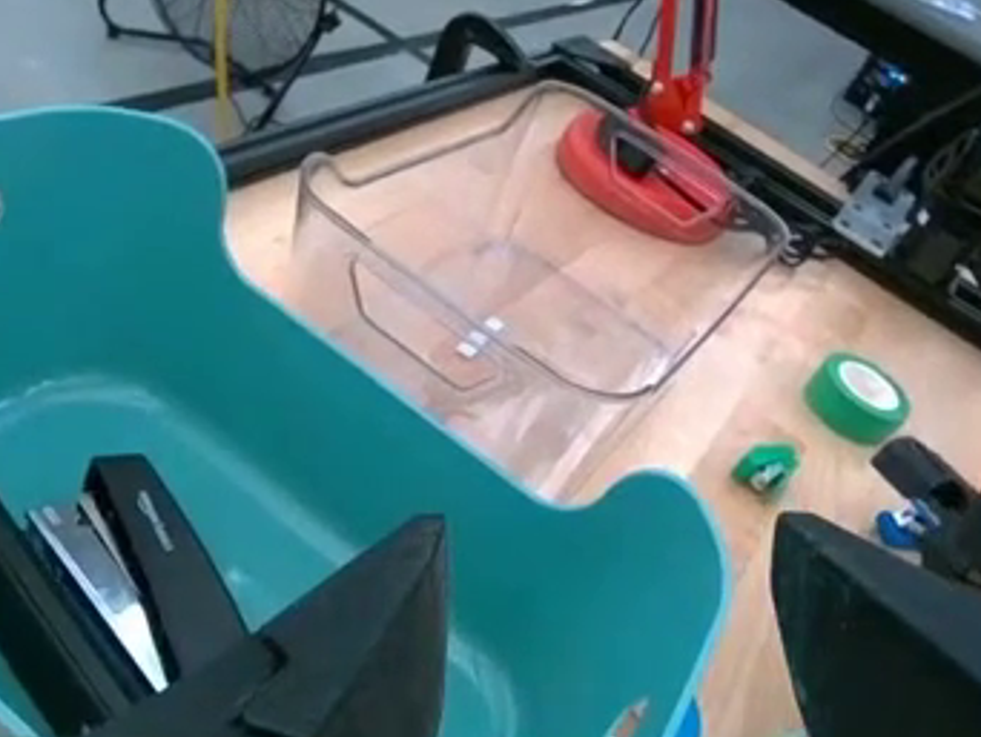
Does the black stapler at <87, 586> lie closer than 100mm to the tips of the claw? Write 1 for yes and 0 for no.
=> 0
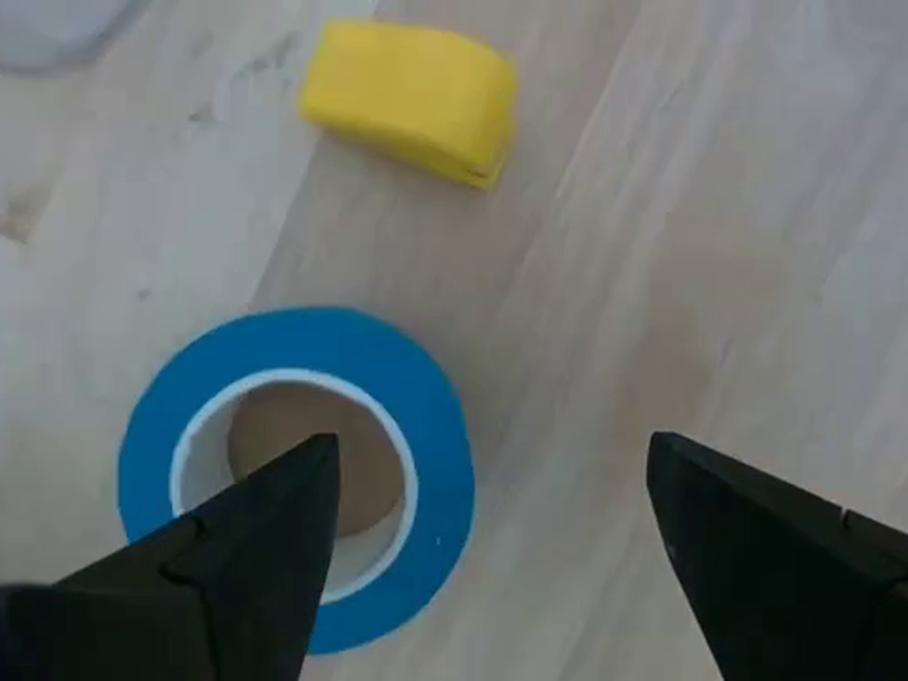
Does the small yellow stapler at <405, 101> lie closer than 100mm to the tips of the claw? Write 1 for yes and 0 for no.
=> 1
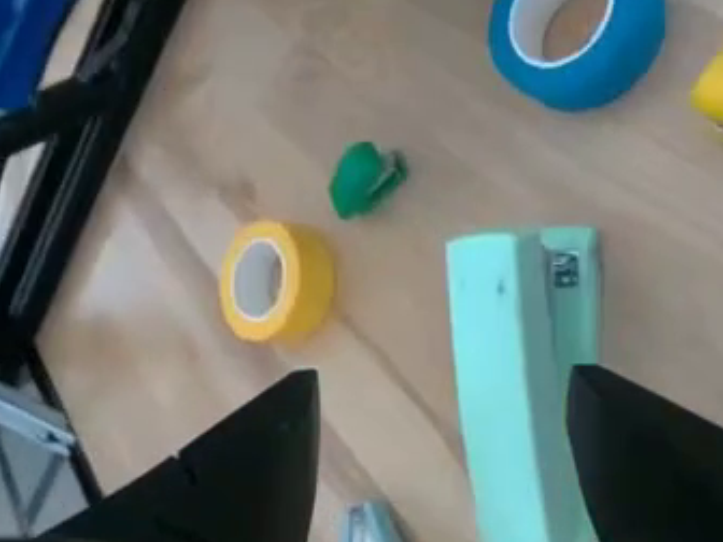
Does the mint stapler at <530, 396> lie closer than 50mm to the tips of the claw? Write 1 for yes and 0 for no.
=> 0
